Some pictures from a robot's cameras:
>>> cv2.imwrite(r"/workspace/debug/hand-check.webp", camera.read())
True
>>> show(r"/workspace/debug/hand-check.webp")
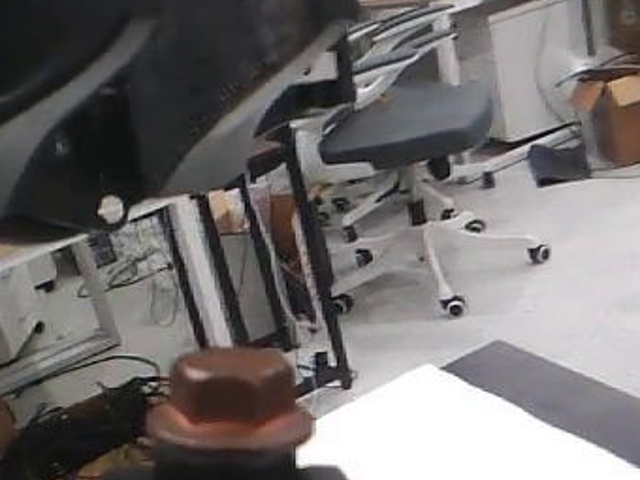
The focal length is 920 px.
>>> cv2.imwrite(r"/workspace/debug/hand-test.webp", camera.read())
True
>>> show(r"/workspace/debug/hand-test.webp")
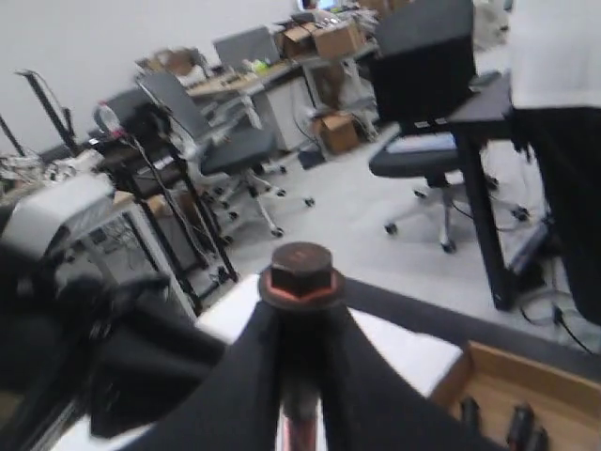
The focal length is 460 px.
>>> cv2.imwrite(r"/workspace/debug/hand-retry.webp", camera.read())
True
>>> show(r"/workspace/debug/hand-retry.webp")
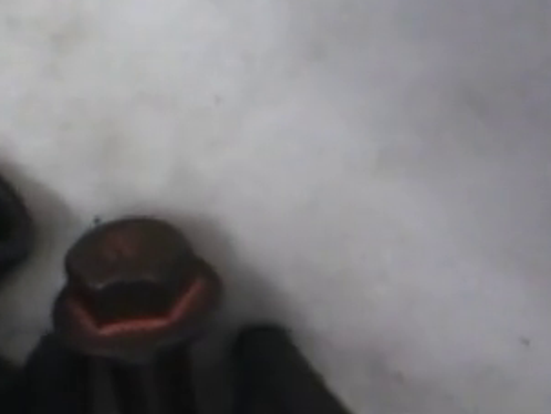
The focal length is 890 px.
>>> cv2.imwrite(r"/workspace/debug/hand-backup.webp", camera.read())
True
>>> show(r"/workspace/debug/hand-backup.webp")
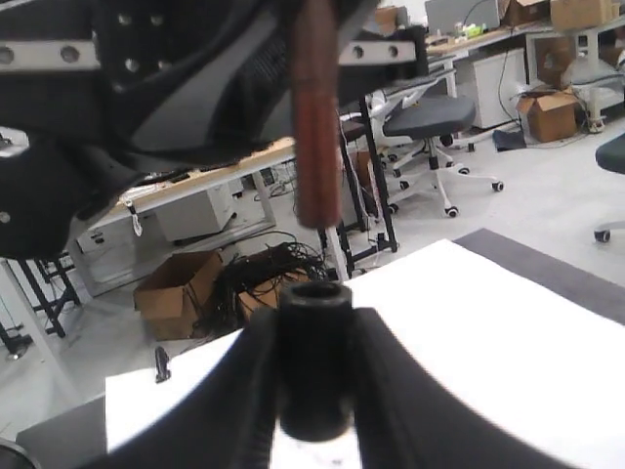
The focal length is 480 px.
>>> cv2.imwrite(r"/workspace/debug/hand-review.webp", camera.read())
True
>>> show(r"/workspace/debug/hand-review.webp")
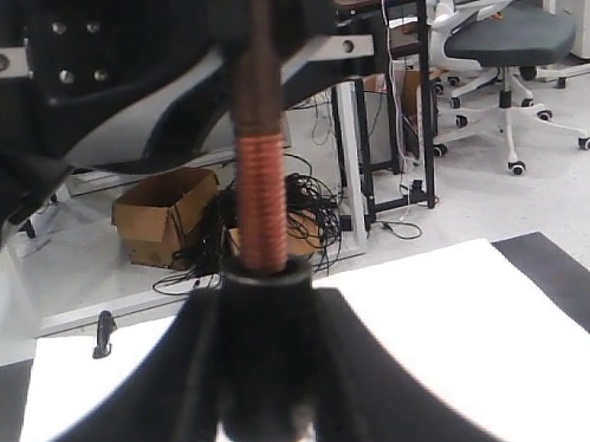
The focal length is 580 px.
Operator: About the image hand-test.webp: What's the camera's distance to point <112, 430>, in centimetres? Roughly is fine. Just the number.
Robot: 25
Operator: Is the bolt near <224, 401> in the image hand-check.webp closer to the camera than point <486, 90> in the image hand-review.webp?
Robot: yes
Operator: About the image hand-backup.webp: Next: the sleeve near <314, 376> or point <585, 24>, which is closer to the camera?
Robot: sleeve near <314, 376>
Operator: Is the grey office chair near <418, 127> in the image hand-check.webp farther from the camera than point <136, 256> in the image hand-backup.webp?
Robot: no
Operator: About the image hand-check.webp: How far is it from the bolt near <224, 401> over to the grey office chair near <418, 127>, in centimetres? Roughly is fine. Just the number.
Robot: 246
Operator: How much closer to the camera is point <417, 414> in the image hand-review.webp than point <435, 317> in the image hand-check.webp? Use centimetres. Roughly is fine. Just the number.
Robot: 245
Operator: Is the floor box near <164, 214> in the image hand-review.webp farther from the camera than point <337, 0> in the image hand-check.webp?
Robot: yes
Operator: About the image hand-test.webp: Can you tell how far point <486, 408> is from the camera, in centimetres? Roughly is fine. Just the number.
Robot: 55
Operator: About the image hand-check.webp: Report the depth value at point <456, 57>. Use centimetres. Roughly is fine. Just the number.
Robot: 361
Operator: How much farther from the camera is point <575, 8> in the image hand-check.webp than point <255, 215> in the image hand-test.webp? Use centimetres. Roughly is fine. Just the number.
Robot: 50
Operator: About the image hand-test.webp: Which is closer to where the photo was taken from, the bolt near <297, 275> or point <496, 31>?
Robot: bolt near <297, 275>
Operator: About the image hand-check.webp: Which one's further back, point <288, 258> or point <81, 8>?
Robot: point <288, 258>
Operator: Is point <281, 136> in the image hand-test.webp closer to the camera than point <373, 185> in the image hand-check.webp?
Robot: no
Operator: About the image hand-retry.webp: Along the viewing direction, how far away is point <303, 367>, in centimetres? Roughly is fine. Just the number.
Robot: 11
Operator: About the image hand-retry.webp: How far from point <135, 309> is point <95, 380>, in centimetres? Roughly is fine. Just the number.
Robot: 2
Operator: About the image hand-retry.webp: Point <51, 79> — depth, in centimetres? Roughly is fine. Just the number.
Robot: 10
